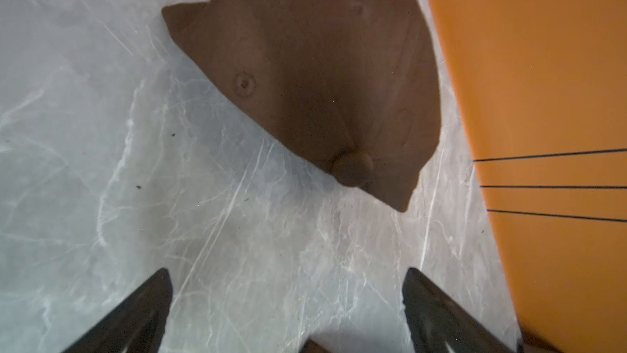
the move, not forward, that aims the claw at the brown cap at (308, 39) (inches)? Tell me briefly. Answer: Adjust 0.3 in to the right and 3.2 in up.
